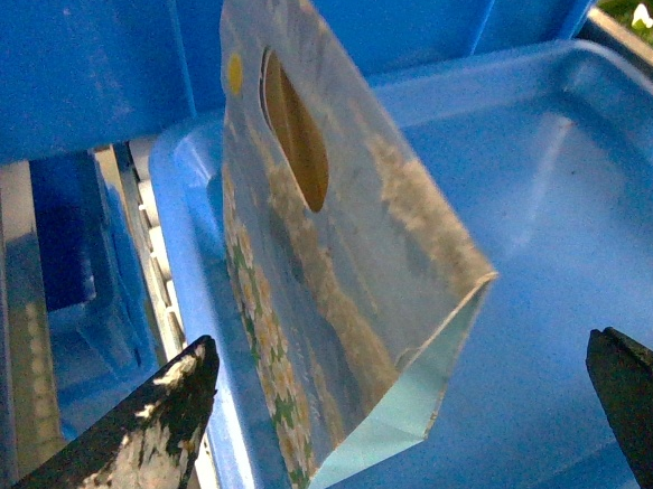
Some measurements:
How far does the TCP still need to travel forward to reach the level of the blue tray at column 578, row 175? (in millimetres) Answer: Approx. 217 millimetres
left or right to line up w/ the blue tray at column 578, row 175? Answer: Right
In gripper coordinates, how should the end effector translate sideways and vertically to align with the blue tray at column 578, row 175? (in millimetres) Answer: Right: 137 millimetres; down: 45 millimetres
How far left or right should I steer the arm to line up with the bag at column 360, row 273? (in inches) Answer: Left: 0.4 inches
